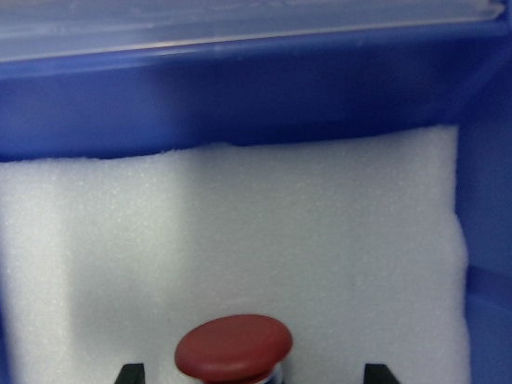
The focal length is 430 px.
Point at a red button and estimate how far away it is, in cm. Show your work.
Position in the image: (233, 352)
Endpoints: (176, 351), (288, 351)
Apparent size = 288 - 176 = 112 px
Actual size ≈ 3.5 cm
Depth = focal length · actual size / apparent size = 430 · 3.5 / 112 = 13.4 cm
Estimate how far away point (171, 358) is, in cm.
16.2
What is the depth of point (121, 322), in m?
0.16
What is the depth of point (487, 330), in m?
0.15
